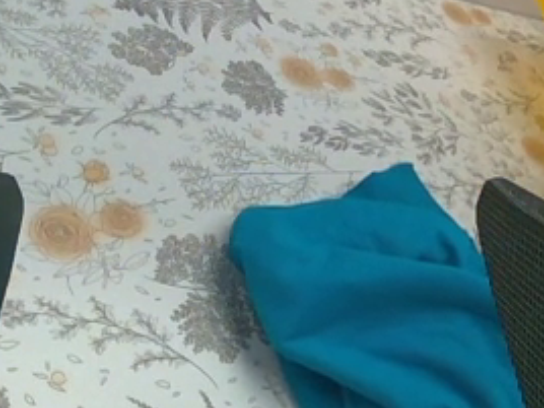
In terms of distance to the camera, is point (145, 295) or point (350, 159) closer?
point (145, 295)

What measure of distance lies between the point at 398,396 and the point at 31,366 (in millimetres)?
199

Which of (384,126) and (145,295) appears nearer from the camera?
(145,295)

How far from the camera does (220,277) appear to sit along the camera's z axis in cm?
51.9

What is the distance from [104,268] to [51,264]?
0.032 meters

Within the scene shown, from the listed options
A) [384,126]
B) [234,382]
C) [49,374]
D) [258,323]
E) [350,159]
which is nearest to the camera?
[49,374]

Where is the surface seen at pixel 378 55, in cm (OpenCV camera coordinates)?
(10.3, -14.4, 76.4)

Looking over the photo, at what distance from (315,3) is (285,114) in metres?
0.181

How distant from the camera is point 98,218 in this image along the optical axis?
0.504 meters

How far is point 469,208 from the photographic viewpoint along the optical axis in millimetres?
682

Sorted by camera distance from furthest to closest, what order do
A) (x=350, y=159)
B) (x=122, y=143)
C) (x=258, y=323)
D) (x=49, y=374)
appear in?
(x=350, y=159)
(x=122, y=143)
(x=258, y=323)
(x=49, y=374)

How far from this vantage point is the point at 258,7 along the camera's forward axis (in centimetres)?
72.6

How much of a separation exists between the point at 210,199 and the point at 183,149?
1.78 inches

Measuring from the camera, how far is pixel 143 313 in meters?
0.478

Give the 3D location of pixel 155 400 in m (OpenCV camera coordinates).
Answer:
(-0.064, 0.106, 0.450)

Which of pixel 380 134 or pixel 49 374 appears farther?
pixel 380 134

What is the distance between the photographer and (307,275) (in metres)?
0.474

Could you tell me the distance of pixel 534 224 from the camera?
0.403 feet

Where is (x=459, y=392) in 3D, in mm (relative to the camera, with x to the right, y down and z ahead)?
(109, 109, 486)

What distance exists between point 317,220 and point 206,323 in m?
0.095

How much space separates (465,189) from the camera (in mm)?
695

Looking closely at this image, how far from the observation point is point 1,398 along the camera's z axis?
411mm

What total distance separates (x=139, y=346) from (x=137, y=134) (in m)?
0.161
